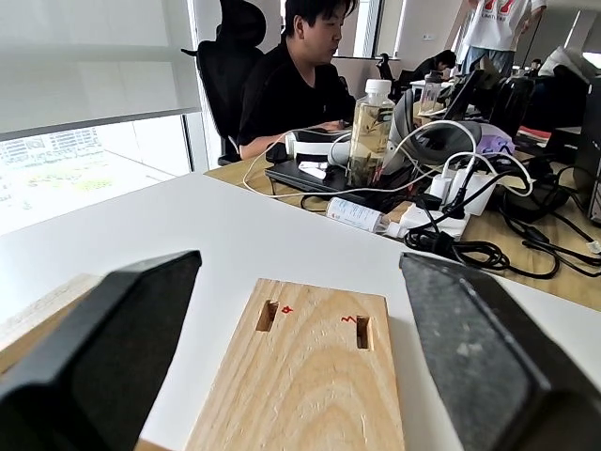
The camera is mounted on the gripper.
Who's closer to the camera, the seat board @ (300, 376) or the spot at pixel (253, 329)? The nearer one is the seat board @ (300, 376).
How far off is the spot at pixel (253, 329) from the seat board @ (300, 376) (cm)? Roughly 5.5 cm.
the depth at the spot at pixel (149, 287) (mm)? The spot at pixel (149, 287) sits about 70 mm away.
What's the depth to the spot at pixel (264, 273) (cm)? Roughly 33.1 cm.
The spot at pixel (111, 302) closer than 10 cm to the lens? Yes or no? Yes
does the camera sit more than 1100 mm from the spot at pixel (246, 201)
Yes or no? No
